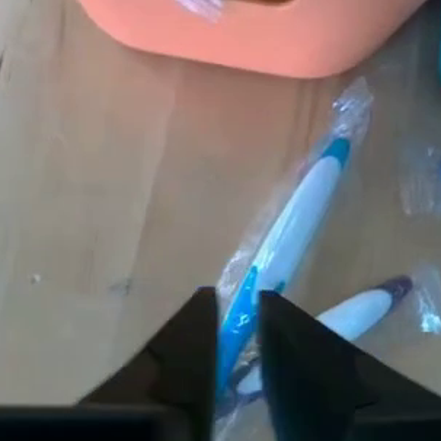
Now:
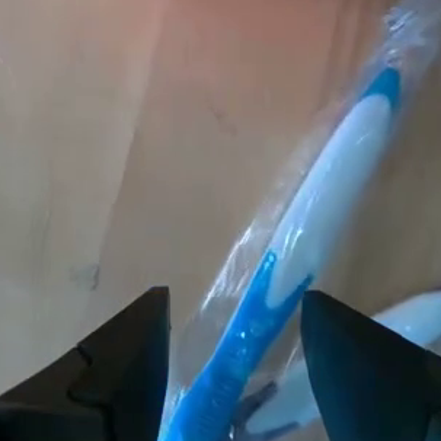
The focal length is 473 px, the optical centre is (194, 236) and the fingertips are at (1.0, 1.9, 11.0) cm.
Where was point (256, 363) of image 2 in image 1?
[245, 342]
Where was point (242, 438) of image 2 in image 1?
[234, 398]
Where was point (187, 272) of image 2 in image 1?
[195, 281]
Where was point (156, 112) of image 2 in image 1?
[168, 172]
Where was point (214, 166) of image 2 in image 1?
[211, 209]
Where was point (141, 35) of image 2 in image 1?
[157, 119]
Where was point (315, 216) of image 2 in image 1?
[285, 241]
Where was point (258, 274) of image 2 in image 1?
[245, 282]
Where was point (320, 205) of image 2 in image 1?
[289, 234]
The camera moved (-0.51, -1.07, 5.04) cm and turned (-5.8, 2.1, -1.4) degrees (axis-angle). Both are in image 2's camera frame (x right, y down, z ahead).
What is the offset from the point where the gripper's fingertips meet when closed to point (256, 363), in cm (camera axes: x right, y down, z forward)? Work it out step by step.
Match in image 1: (245, 342)
Lens distortion: small
With the camera's turn undone = (245, 342) rotated by (5.8, -2.1, 1.4) degrees = (225, 293)
Shift in y = 293 − 363 = -70 px
Pixels from centre = 293 − 236 = 57 px
Depth = (focal length × move down − pixels from centre × move ahead) ÷ shift = (473 × (-1.07) − 57 × 5.04) ÷ (-70) = (-506.11 − 287.28) ÷ (-70) = -793.39 ÷ (-70) = 11.3 cm
Right of the camera = (x − centre x) × depth ÷ focal length = (256 − 194) × 11.3 ÷ 473 = 1.5 cm
Down from the camera = (y − centre y) × depth ÷ focal length = (363 − 236) × 11.3 ÷ 473 = 3.0 cm
Offset = (right, down, depth) − fingertips = (1.5, 3.0, 11.3) − (1.0, 1.9, 11.0) = (0.5, 1.1, 0.3) cm
Between the fingers? maybe
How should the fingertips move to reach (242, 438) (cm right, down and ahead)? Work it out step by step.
Match in image 1: (234, 398)
Lens distortion: small
With the camera's turn undone = (234, 398) rotated by (5.8, -2.1, 1.4) degrees = (212, 347)
Shift in y = 347 − 438 = -91 px
Pixels from centre = 347 − 236 = 111 px
Depth = (focal length × move down − pixels from centre × move ahead) ÷ shift = (473 × (-1.07) − 111 × 5.04) ÷ (-91) = (-506.11 − 559.44) ÷ (-91) = -1065.55 ÷ (-91) = 11.7 cm
Right of the camera = (x − centre x) × depth ÷ focal length = (242 − 194) × 11.7 ÷ 473 = 1.2 cm
Down from the camera = (y − centre y) × depth ÷ focal length = (438 − 236) × 11.7 ÷ 473 = 5.0 cm
Offset = (right, down, depth) − fingertips = (1.2, 5.0, 11.7) − (1.0, 1.9, 11.0) = (0.2, 3.1, 0.7) cm
Between the fingers? no
